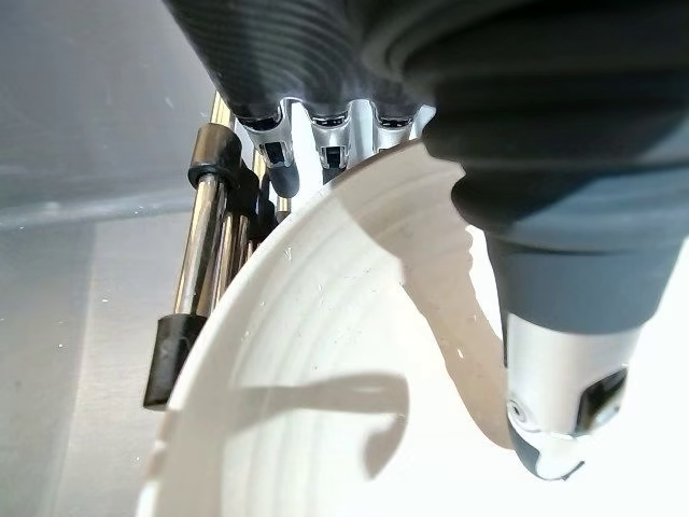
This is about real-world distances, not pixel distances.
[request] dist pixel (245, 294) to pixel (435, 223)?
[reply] 8 cm
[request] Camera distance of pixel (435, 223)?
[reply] 14 cm
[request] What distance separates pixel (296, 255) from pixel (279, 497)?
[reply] 8 cm
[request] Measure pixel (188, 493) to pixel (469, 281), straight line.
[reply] 12 cm
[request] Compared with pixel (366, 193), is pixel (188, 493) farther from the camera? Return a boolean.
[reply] false
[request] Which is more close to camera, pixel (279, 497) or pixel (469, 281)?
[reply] pixel (279, 497)
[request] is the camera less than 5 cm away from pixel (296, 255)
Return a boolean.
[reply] false
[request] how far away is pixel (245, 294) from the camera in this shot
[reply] 9 cm
